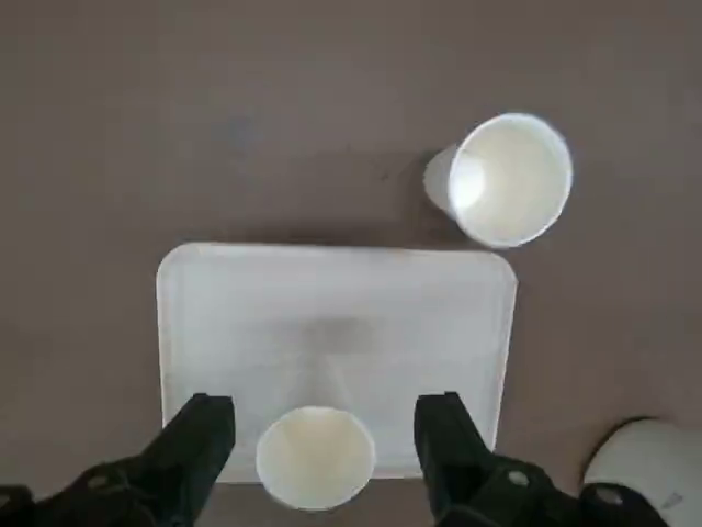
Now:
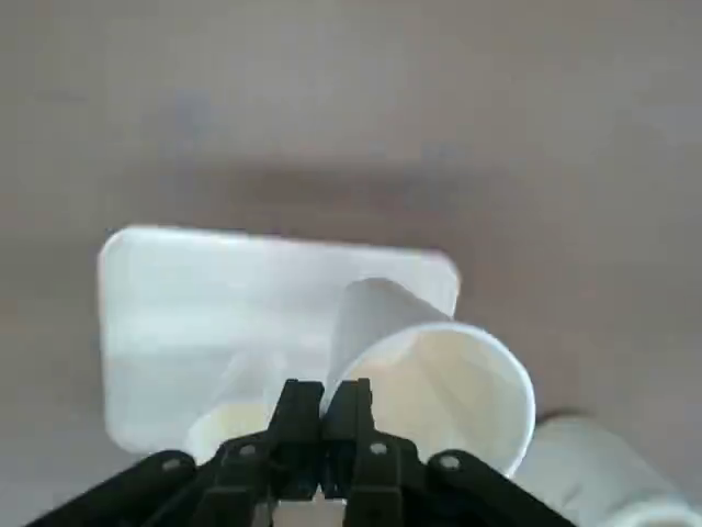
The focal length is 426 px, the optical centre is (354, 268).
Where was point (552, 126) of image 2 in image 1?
[594, 117]
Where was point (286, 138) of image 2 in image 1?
[334, 147]
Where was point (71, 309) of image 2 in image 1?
[126, 332]
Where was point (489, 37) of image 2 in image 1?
[524, 37]
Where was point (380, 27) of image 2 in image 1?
[418, 35]
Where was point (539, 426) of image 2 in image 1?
[612, 435]
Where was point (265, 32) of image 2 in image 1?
[311, 47]
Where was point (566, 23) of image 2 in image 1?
[598, 17]
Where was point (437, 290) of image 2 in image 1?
[493, 291]
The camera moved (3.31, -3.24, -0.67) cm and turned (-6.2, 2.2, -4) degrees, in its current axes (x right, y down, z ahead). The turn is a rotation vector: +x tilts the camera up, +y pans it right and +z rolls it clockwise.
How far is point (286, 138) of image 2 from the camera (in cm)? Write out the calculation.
Same point in image 1: (334, 147)
Lens distortion: small
With the camera's turn undone = (334, 147) rotated by (6.2, -2.2, 4) degrees = (327, 93)
Parallax in y = 93 − 138 = -45 px
Pixels from centre = 93 − 268 = -175 px
Depth = (focal length × move down − pixels from centre × move ahead) ÷ parallax = (426 × (-3.24) − (-175) × (-0.67)) ÷ (-45) = (-1380.24 − 117.25) ÷ (-45) = -1497.49 ÷ (-45) = 33.3 cm
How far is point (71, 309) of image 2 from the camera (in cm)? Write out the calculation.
Same point in image 1: (126, 332)
Lens distortion: small
With the camera's turn undone = (126, 332) rotated by (6.2, -2.2, 4) degrees = (104, 270)
Parallax in y = 270 − 309 = -39 px
Pixels from centre = 270 − 268 = 2 px
Depth = (focal length × move down − pixels from centre × move ahead) ÷ parallax = (426 × (-3.24) − 2 × (-0.67)) ÷ (-39) = (-1380.24 − (-1.34)) ÷ (-39) = -1378.9 ÷ (-39) = 35.4 cm
